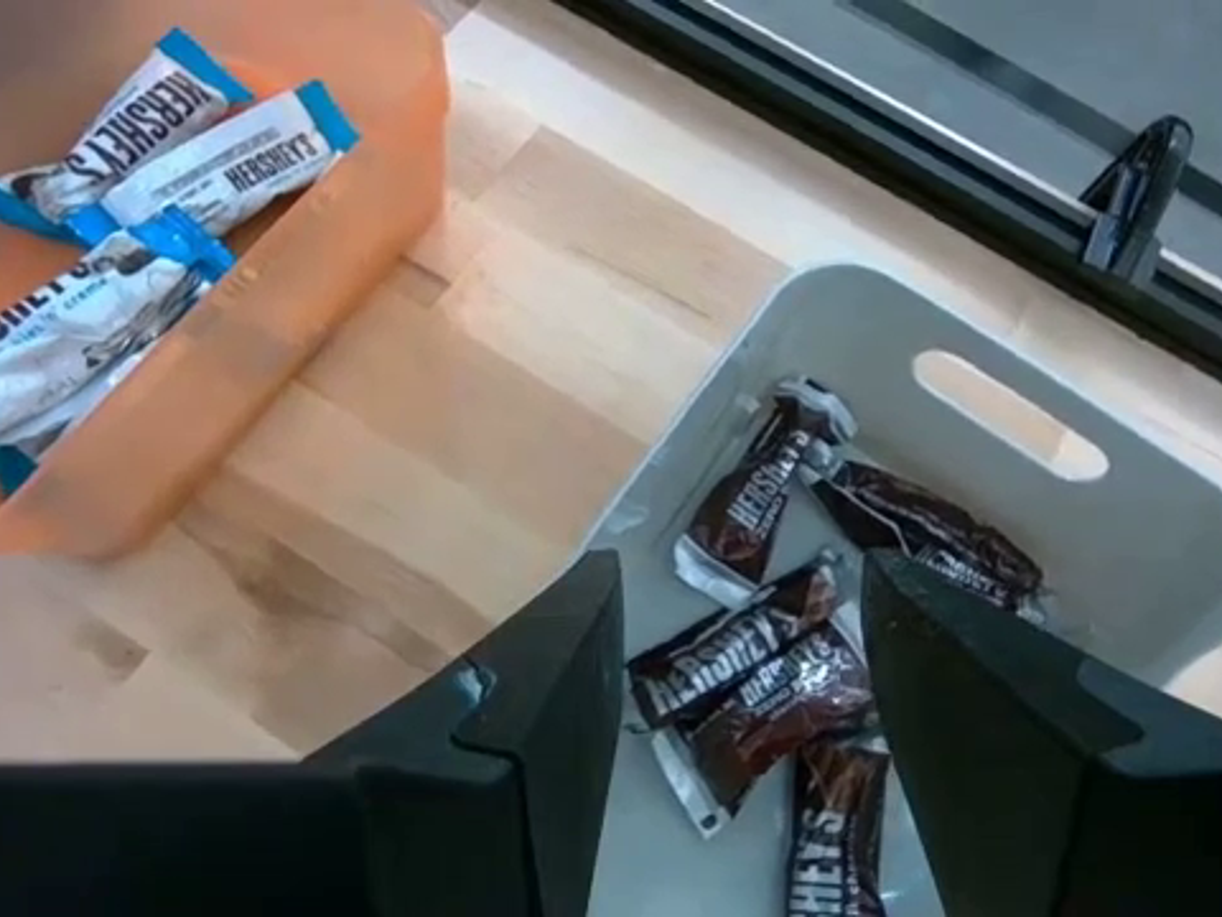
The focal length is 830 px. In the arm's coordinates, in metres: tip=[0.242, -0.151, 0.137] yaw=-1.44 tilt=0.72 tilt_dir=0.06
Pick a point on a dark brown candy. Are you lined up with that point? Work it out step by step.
Dark brown candy: at (838, 785)
Where the gripper would land if lowered vertically: (694, 684)
Gap right in the picture ≈ 0.040 m
Gap up in the picture ≈ -0.026 m
Picture right, in the arm's axes = (cos(yaw), sin(yaw)) = (cos(-1.44), sin(-1.44)) = (0.130, -0.991)
Picture up, in the arm's axes = (-sin(yaw), cos(yaw)) = (0.991, 0.130)
Move = gap right × picture right + gap up × picture up = 0.040 × (0.130, -0.991) + (-0.026) × (0.991, 0.130) = (-0.021, -0.043) m
New position = tip + move = (0.242, -0.151) + (-0.021, -0.043) = (0.221, -0.194) m
Distance to move = √((-0.021)² + (-0.043)²) = 0.048 m
Lined up (within 0.02 m)? 0.048 ≥ 0.02, so no
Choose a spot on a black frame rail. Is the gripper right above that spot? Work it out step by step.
Black frame rail: at (1179, 309)
Where the gripper would land if lowered vertically: (694, 684)
Gap right in the picture ≈ 0.172 m
Gap up in the picture ≈ 0.129 m
Picture right, in the arm's axes = (cos(yaw), sin(yaw)) = (cos(-1.44), sin(-1.44)) = (0.130, -0.991)
Picture up, in the arm's axes = (-sin(yaw), cos(yaw)) = (0.991, 0.130)
Move = gap right × picture right + gap up × picture up = 0.172 × (0.130, -0.991) + 0.129 × (0.991, 0.130) = (0.150, -0.154) m
New position = tip + move = (0.242, -0.151) + (0.150, -0.154) = (0.392, -0.305) m
Distance to move = √(0.150² + (-0.154)²) = 0.215 m
Lined up (within 0.02 m)? 0.215 ≥ 0.02, so no
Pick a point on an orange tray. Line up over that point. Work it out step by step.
Orange tray: at (3, 72)
Where the gripper would land if lowered vertically: (694, 684)
Gap right in the picture ≈ -0.209 m
Gap up in the picture ≈ 0.172 m
Picture right, in the arm's axes = (cos(yaw), sin(yaw)) = (cos(-1.44), sin(-1.44)) = (0.130, -0.991)
Picture up, in the arm's axes = (-sin(yaw), cos(yaw)) = (0.991, 0.130)
Move = gap right × picture right + gap up × picture up = -0.209 × (0.130, -0.991) + 0.172 × (0.991, 0.130) = (0.143, 0.229) m
New position = tip + move = (0.242, -0.151) + (0.143, 0.229) = (0.385, 0.078) m
Distance to move = √(0.143² + 0.229²) = 0.270 m
Lined up before the move (within 0.02 m)? 0.270 ≥ 0.02, so no
